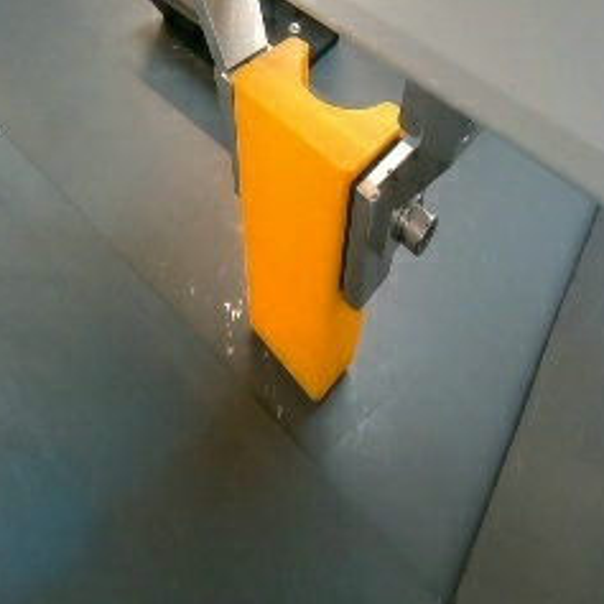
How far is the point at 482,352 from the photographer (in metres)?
0.211

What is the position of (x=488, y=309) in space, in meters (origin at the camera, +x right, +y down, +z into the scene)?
(0.103, 0.003, 0.224)

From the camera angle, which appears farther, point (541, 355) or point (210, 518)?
point (541, 355)

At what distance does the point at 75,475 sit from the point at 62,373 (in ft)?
0.106

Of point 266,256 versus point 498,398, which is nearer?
point 266,256

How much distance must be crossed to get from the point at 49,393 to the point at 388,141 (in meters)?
0.112

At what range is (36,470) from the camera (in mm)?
96

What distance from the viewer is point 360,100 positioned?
11.52 inches

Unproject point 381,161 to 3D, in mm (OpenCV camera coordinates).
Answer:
(22, -29, 112)

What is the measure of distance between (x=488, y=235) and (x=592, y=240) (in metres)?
0.058

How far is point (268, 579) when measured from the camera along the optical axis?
112 mm

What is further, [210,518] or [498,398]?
[498,398]

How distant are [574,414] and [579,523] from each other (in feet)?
0.134

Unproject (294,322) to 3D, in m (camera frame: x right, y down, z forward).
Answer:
(-0.003, 0.006, 0.162)

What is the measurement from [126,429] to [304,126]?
0.087 meters

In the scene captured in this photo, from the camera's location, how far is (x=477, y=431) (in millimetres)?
192

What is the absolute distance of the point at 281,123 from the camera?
114 millimetres

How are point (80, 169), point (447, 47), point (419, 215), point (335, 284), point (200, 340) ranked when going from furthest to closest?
point (80, 169) → point (200, 340) → point (335, 284) → point (419, 215) → point (447, 47)

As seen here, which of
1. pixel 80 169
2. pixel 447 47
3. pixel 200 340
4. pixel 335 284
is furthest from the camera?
pixel 80 169

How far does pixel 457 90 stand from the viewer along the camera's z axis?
0.239 ft

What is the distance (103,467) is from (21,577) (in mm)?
29

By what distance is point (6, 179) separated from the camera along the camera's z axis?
0.629 ft

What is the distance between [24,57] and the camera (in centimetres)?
28.1
